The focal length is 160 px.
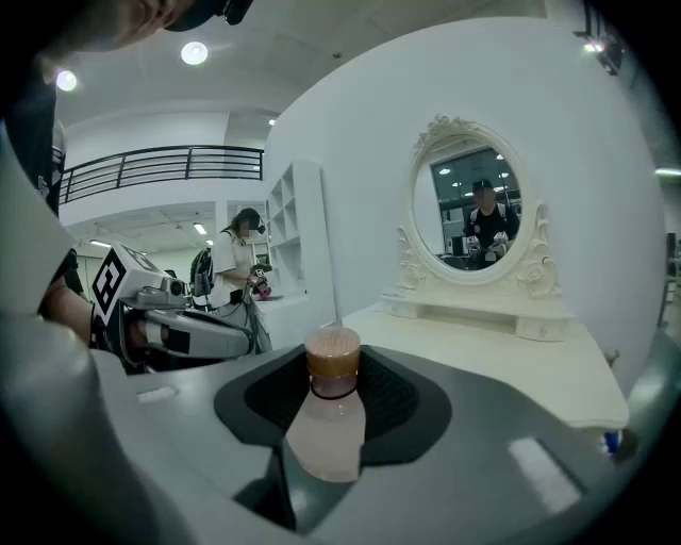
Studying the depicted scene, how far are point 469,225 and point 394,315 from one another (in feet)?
1.654

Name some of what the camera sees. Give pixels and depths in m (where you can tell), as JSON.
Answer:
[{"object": "table", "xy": [512, 358]}, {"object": "small pale pink bottle", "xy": [328, 420]}, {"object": "tan cap", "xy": [332, 358], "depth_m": 0.083}]

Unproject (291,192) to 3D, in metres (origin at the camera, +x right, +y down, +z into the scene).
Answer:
(-0.411, -0.663, 1.257)

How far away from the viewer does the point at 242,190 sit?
275.4 cm

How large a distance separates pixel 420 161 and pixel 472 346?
76.0 cm

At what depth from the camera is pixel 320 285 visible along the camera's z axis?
50.68 inches

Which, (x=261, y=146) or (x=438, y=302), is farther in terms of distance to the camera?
(x=261, y=146)

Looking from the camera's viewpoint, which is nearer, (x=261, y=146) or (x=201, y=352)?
(x=201, y=352)

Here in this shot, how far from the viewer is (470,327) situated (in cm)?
47.1

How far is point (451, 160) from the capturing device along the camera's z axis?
1.686ft

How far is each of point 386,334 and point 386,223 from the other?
1.893 ft

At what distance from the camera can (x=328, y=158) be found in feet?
3.863

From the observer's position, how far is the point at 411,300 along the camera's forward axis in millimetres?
627

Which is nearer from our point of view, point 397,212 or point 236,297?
point 397,212

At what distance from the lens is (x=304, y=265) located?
121.0 centimetres

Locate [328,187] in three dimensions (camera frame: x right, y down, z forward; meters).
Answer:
(-0.092, -0.677, 1.235)

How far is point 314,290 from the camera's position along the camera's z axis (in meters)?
1.255

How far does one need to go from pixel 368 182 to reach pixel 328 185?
0.460m
